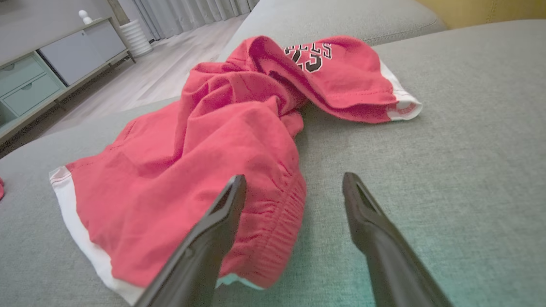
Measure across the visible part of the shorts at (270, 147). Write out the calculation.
Actual size: about 27.6 cm
Edges: (99, 276), (383, 63)
Size in the image = sqrt((383 - 99)^2 + (276 - 63)^2) = 355 px
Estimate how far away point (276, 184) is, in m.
0.125
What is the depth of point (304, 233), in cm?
14.2
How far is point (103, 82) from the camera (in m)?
2.332
